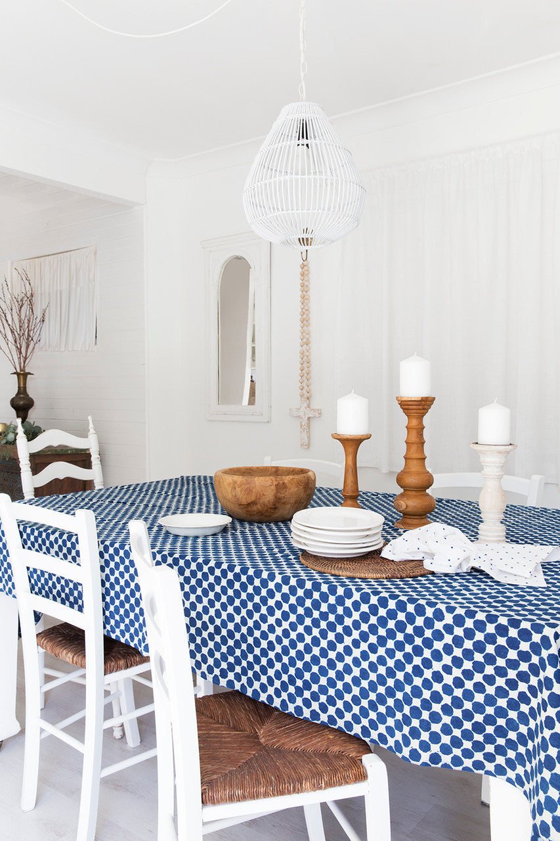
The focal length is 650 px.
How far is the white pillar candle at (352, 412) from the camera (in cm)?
180.4
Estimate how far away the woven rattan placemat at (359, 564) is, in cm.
138.8
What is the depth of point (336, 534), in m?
1.463
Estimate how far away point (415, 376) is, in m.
1.723
